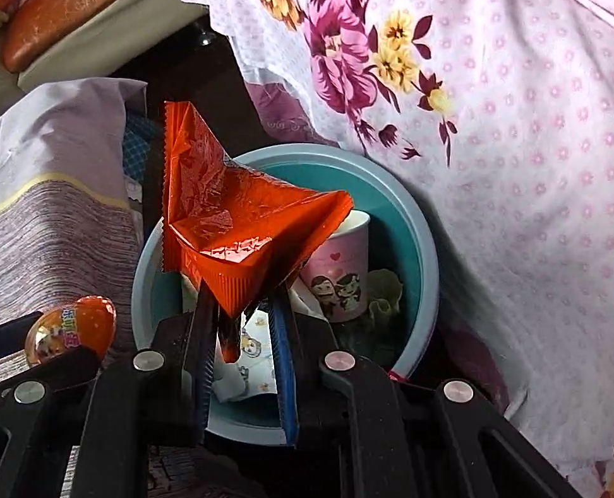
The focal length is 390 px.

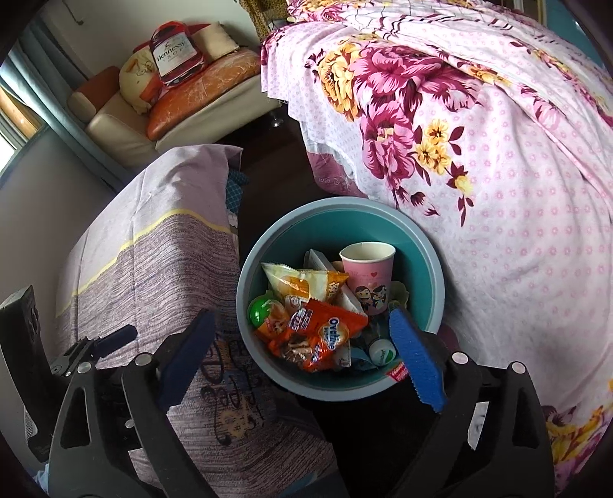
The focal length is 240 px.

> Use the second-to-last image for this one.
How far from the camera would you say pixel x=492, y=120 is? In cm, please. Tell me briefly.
Roughly 17.3 cm from the viewpoint.
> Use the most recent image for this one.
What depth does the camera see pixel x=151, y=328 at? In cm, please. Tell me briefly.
Maybe 23.4 cm.
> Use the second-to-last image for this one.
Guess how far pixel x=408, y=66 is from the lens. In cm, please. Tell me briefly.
Around 20.8 cm.
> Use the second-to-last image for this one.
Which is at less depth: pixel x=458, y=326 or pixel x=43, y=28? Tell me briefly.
Pretty sure it's pixel x=458, y=326.
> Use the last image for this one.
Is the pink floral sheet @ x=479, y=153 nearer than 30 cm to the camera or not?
Yes
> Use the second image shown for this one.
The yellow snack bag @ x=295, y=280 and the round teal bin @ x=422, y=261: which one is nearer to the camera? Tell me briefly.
Going with the round teal bin.
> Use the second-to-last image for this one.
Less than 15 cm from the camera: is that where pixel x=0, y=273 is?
No
